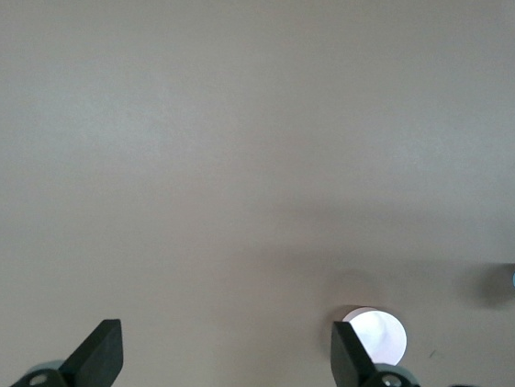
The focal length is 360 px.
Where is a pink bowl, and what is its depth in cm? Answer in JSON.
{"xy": [376, 335], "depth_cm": 64.9}
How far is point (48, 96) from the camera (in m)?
0.59
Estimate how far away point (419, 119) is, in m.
0.61
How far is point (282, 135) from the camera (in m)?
0.61
